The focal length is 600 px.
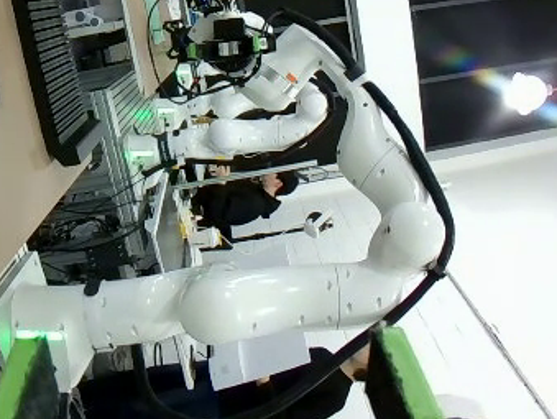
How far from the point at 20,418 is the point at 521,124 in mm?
6128

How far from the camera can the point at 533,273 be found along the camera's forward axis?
160.55 inches

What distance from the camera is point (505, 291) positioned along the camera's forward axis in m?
4.01

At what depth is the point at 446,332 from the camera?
3.84m

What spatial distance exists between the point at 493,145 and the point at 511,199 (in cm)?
87.1

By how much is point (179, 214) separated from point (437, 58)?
12.318 feet

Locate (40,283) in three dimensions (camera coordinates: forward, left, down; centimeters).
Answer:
(99.8, 42.2, 13.8)

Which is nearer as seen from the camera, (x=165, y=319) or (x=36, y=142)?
(x=36, y=142)

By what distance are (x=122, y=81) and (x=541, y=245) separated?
3.58m

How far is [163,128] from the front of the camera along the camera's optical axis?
218.2cm

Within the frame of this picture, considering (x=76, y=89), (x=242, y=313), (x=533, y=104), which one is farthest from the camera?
(x=533, y=104)

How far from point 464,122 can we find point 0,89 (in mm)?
5431

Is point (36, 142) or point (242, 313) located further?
point (242, 313)

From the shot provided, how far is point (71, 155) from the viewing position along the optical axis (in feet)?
2.84

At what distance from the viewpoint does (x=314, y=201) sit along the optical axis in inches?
214.90

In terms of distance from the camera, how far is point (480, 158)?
18.649 ft

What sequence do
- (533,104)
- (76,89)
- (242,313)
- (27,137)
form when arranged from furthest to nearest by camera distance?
(533,104) > (76,89) > (242,313) > (27,137)

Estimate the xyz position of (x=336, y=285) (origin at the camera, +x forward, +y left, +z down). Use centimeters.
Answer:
(90.2, -8.9, 11.6)

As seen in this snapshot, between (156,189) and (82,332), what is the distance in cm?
125.4

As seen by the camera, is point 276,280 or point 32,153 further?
point 276,280

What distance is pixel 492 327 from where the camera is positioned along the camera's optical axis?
3.74m

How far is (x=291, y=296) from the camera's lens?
2.931 feet

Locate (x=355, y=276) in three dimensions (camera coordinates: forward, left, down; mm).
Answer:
(907, -119, 104)
